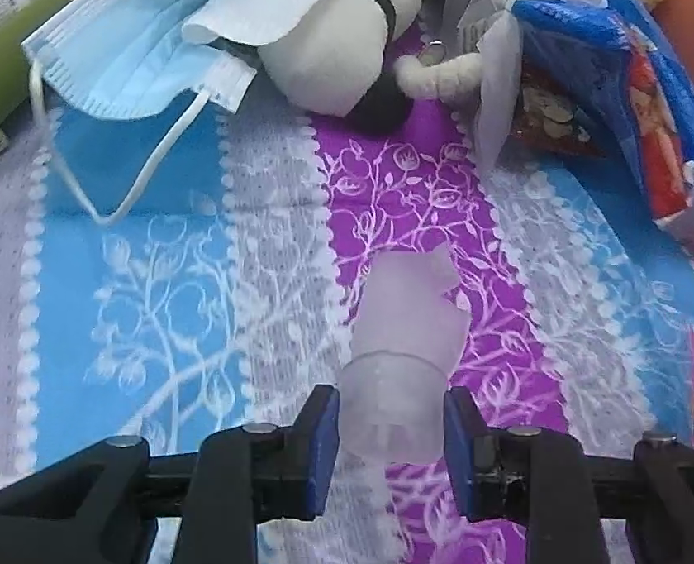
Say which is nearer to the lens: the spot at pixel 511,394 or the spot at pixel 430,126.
the spot at pixel 511,394
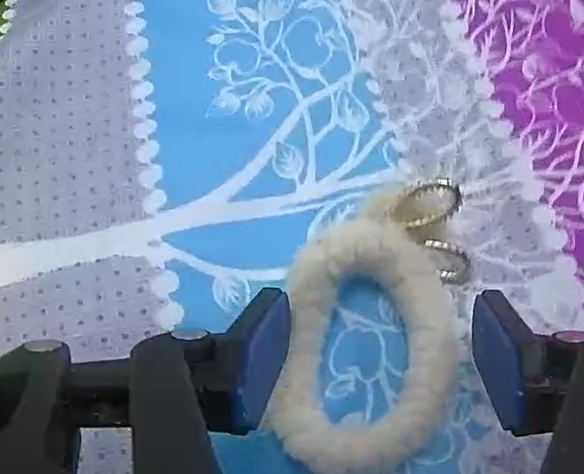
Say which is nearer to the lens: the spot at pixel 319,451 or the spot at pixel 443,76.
the spot at pixel 319,451
